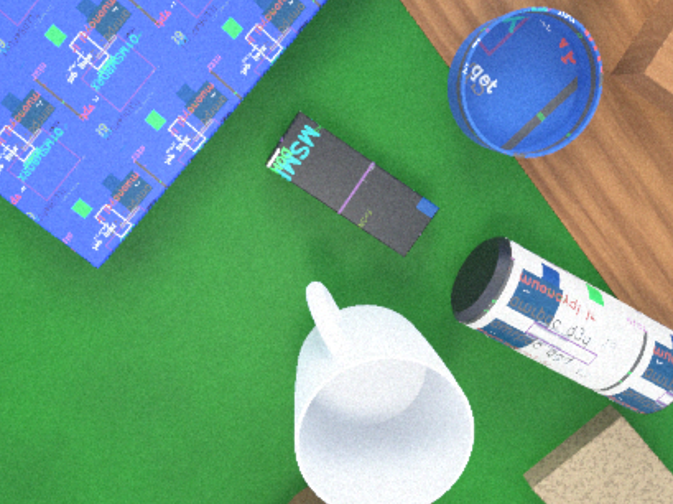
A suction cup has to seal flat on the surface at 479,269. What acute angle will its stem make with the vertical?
90°.
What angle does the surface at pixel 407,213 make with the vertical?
90°.
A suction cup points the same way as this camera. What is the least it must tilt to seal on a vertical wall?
75°.
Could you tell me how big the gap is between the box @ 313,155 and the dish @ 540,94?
1.6 inches.
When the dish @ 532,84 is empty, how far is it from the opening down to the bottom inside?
1.0 inches.
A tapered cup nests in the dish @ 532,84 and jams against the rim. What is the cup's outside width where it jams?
2.8 inches.
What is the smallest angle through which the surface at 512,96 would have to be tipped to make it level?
0°.
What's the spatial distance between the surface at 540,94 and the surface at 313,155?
5.2 inches.
